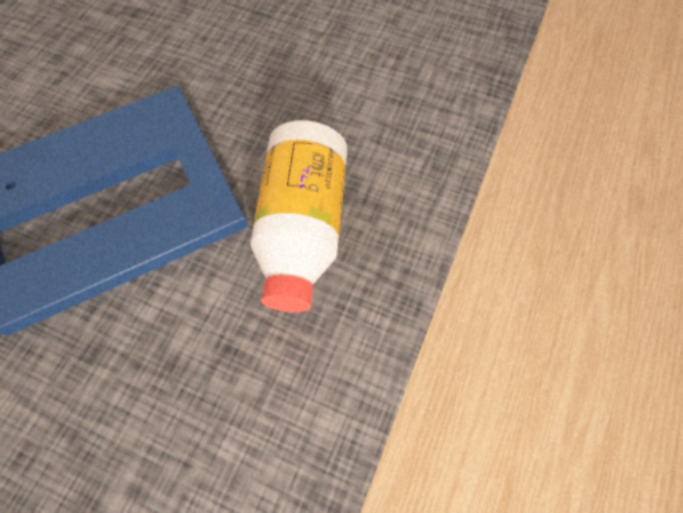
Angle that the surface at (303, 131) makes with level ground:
1°
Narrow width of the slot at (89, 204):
1.4 inches
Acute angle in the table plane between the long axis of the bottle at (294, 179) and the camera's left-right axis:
85°
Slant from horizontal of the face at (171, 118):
0°
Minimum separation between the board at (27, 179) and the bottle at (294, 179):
0.5 inches
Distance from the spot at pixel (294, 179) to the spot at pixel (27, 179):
8.0 inches
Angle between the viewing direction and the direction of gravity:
24°
